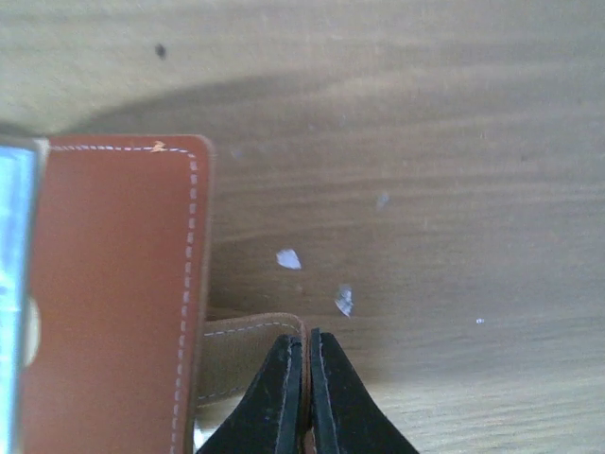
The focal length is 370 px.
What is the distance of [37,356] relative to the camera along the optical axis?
0.336 feet

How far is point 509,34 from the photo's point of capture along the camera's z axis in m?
0.113

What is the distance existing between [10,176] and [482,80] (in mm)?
143

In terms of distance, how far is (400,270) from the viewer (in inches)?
4.53

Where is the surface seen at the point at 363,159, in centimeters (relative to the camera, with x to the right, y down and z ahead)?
(1.8, -2.1, 11.4)

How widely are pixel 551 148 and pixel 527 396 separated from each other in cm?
7.8

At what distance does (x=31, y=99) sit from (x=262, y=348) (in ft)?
0.347

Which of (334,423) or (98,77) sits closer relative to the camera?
(334,423)

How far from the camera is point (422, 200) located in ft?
0.376

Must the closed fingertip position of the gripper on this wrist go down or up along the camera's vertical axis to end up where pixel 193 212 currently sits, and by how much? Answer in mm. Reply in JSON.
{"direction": "up", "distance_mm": 37}

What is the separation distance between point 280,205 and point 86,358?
6.8cm

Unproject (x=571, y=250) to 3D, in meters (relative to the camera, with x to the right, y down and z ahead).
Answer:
(0.084, 0.007, 0.114)

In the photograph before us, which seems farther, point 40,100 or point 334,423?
point 40,100

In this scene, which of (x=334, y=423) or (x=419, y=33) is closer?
(x=334, y=423)

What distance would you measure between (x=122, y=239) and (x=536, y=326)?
12.5 cm

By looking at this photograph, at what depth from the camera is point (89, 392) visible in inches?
3.77

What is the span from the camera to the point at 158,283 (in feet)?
0.320

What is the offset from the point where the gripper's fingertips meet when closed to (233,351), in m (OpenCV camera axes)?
(-0.021, 0.003, 0.013)

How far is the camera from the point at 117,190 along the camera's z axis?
98 millimetres

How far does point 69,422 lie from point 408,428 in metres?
0.098

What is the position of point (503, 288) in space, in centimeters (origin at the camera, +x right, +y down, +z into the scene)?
(6.2, 1.9, 11.5)

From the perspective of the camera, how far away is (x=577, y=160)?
0.114 m

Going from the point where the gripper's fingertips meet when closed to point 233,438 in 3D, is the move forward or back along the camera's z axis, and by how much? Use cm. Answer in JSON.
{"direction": "back", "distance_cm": 4.3}

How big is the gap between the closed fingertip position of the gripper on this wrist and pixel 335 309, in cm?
2.3

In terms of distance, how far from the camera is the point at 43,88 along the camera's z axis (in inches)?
4.53
